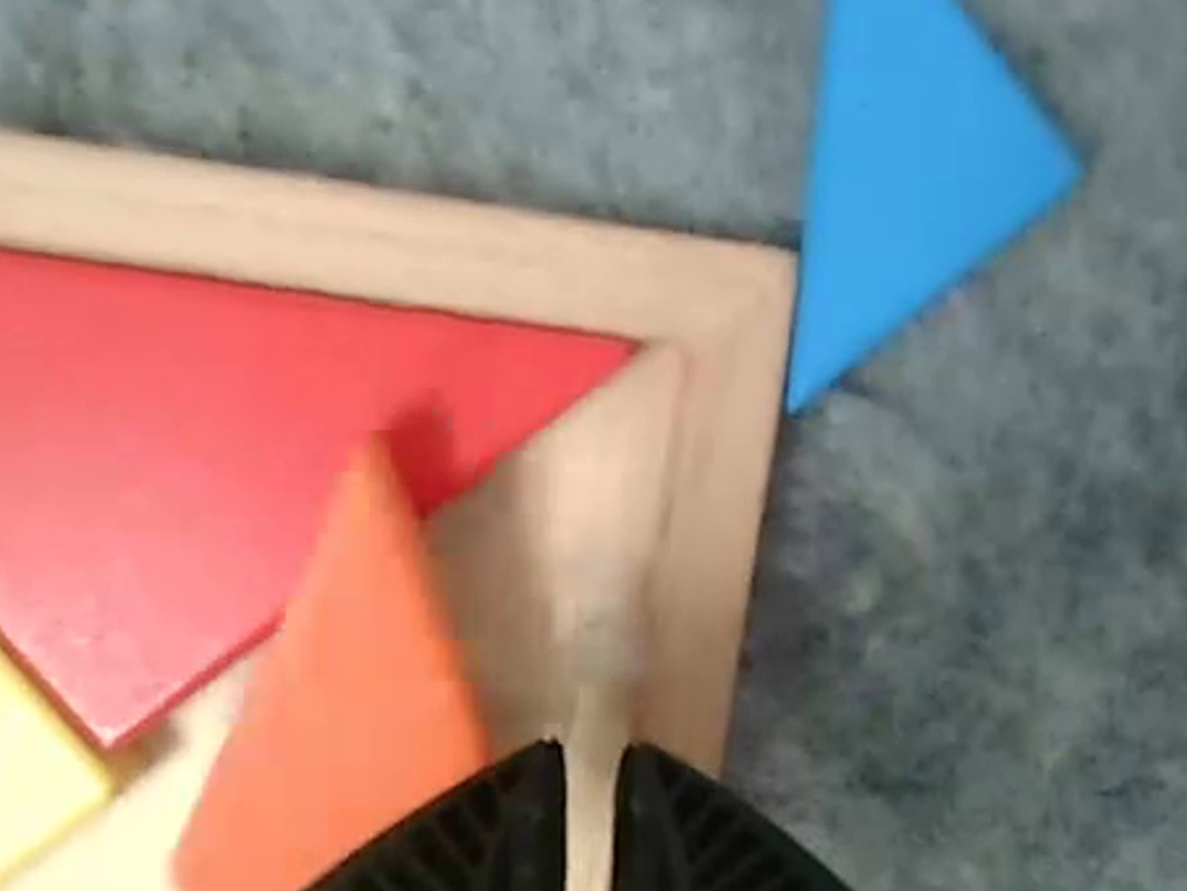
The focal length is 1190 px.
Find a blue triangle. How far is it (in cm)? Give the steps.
Location: (939, 158)
Endpoints: (811, 184), (1043, 208)
Span in pixels = sqrt((1043 - 811)**2 + (208 - 184)**2) = 233 px
Actual span ~ 2.1 cm
Distance = focal length * actual span / span in pixels = 1190 * 2.1 / 233 = 10.7 cm
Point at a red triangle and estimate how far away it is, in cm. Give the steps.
Location: (111, 446)
Endpoints: (145, 724), (208, 281)
Span in pixels = sqrt((208 - 145)**2 + (724 - 281)**2) = 447 px
Actual span ~ 4.5 cm
Distance = focal length * actual span / span in pixels = 1190 * 4.5 / 447 = 12.0 cm
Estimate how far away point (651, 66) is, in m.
0.118
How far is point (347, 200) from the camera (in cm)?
11.2
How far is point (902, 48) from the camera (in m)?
0.108
